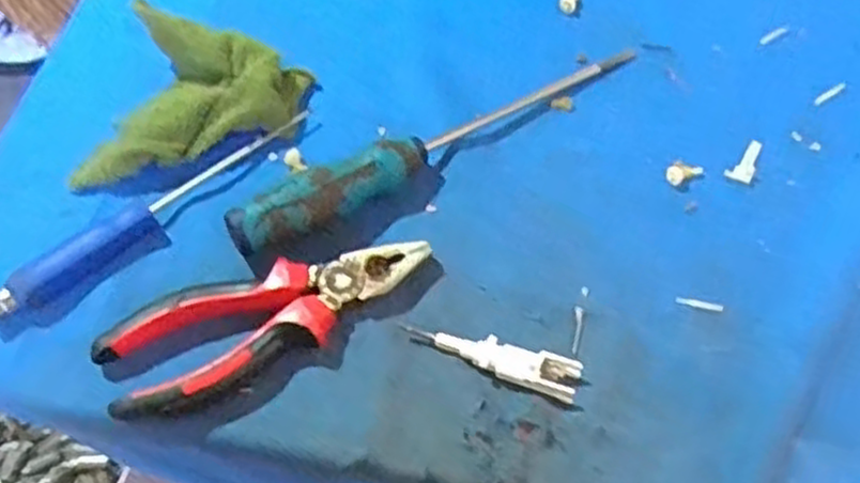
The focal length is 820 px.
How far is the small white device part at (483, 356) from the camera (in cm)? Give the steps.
Edges: (398, 325), (574, 382)
True size across the view: about 8.5 cm
Size in the image = sqrt((574 - 398)^2 + (382 - 325)^2) = 185 px
Depth = focal length * true size / size in the image = 820 * 8.5 / 185 = 37.7 cm
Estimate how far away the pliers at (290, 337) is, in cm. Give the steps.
Edges: (105, 377), (443, 267)
True size across the view: about 16.9 cm
Size in the image = sqrt((443 - 105)^2 + (377 - 267)^2) = 355 px
Depth = focal length * true size / size in the image = 820 * 16.9 / 355 = 39.0 cm
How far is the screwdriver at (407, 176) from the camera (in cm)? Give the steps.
Edges: (222, 218), (632, 60)
True size across the view: about 23.4 cm
Size in the image = sqrt((632 - 222)^2 + (218 - 60)^2) = 439 px
Depth = focal length * true size / size in the image = 820 * 23.4 / 439 = 43.7 cm
